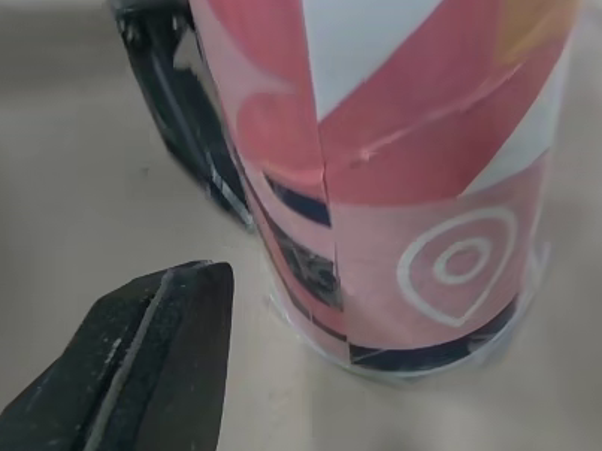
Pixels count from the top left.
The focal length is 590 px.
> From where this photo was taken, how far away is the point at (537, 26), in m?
The camera is 0.074 m from the point at (537, 26).
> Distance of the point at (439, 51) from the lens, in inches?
2.8 in or so.
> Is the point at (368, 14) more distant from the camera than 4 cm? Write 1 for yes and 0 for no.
1
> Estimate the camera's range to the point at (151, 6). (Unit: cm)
16.8 cm, roughly.
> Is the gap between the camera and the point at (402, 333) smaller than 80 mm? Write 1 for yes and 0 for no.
0
